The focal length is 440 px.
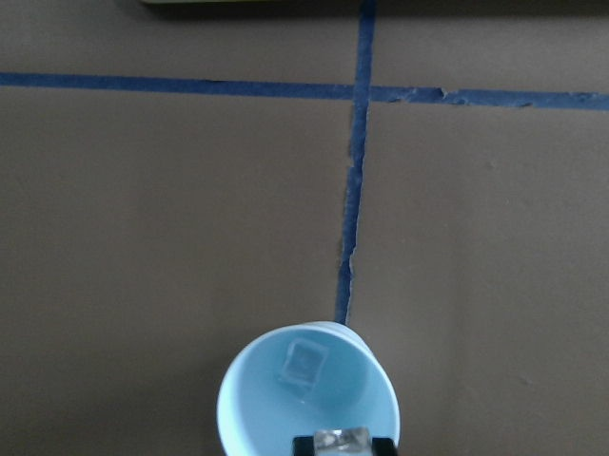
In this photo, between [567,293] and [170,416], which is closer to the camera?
[567,293]

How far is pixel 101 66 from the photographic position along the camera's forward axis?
0.983 ft

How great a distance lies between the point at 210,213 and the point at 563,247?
0.212m

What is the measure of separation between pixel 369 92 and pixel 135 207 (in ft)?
0.551

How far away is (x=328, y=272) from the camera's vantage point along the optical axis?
269mm

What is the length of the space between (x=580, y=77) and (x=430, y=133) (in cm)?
9.1

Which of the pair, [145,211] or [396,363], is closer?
[396,363]

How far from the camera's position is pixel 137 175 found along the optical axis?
291 mm

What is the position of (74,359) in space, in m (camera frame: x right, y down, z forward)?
(-0.152, 0.088, 0.289)

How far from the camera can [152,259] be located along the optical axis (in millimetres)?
286

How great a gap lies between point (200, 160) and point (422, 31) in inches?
6.31

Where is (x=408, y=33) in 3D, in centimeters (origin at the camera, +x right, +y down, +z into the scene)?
(6.3, -11.9, 27.1)

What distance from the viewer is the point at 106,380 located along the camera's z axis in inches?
11.24

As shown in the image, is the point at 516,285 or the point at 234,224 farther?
the point at 234,224

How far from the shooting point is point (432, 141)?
0.869ft

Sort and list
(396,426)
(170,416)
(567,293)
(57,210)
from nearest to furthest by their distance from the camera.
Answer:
(396,426) → (567,293) → (170,416) → (57,210)

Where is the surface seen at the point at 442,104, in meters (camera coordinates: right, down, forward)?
(0.083, -0.073, 0.265)

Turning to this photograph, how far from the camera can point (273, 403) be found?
0.806 ft

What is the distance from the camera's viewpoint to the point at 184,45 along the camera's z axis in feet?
0.957

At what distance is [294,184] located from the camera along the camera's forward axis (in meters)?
0.275

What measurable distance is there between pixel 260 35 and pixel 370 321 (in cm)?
19.4

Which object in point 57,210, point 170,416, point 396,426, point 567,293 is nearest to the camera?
point 396,426

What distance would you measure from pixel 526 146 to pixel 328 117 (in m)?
0.118
